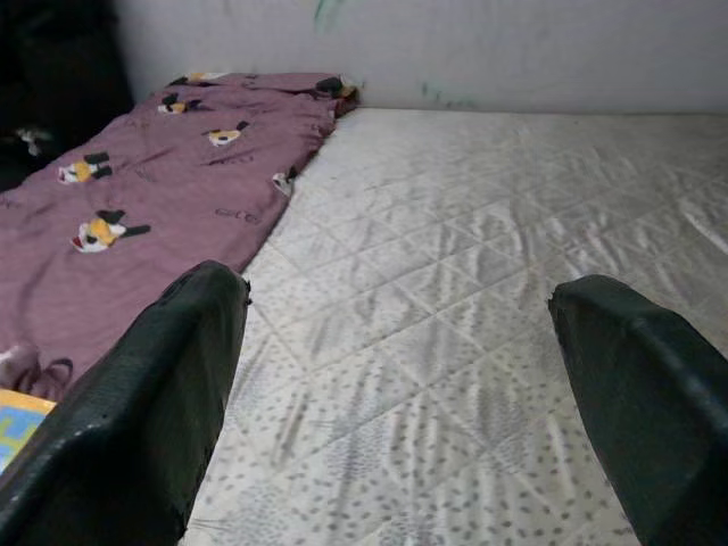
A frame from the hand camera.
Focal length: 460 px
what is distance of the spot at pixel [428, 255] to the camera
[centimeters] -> Approximately 78.9 cm.
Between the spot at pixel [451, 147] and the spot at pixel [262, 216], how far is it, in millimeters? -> Approximately 545 mm.
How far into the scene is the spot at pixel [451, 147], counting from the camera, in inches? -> Approximately 46.1 in.
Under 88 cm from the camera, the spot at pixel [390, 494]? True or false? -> True.
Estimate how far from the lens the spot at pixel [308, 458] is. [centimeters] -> Approximately 48.9 cm.
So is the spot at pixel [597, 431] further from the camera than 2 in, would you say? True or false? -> True.
